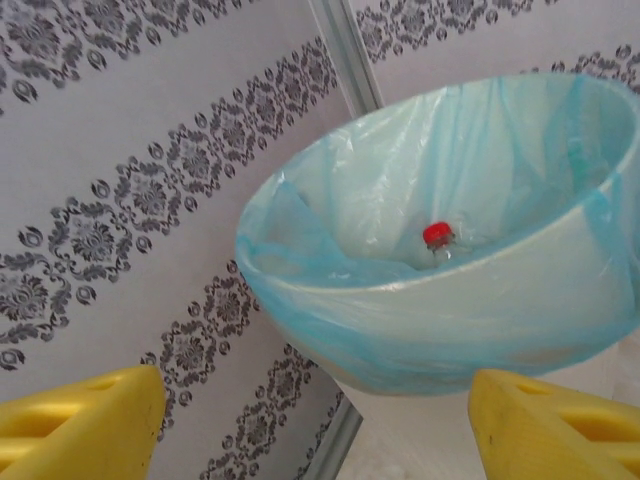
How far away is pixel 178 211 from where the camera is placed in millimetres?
356

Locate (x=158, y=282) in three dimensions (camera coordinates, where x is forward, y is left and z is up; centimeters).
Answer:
(34.0, 13.4, -3.4)

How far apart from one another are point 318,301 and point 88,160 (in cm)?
21.6

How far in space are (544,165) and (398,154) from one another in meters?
0.130

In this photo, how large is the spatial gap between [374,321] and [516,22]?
0.441m

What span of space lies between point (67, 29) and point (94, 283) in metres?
0.187

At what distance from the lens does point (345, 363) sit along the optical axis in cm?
22.1

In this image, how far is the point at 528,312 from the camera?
17.6 centimetres

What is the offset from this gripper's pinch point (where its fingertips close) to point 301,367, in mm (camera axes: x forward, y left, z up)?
(396, 16, -120)

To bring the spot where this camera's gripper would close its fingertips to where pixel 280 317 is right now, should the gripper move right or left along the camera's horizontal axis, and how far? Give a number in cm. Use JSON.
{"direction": "left", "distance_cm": 2.1}

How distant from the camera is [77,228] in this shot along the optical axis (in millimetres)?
288

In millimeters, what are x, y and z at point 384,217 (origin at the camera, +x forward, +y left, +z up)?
(404, -73, 26)

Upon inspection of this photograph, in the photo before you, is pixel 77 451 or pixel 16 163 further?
pixel 16 163

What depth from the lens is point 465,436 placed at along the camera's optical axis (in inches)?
9.87

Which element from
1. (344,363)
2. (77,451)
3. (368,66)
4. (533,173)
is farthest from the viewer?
(368,66)

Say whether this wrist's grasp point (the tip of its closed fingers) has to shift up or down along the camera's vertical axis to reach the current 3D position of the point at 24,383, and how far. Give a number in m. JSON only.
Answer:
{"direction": "down", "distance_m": 0.060}

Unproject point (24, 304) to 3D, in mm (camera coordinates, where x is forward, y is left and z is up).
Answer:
(262, 194, -41)

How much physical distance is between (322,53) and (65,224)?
1.291ft

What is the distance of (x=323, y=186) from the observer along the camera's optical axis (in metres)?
0.383

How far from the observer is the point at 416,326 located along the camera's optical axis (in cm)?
18.4

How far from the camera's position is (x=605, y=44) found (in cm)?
42.5

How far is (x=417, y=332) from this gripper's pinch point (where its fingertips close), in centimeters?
10.5

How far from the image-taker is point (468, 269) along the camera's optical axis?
165mm

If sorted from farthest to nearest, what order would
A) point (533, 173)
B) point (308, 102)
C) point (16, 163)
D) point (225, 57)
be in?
point (308, 102) > point (225, 57) > point (533, 173) > point (16, 163)

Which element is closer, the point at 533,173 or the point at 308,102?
the point at 533,173

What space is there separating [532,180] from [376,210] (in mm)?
142

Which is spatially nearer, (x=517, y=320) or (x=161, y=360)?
(x=517, y=320)
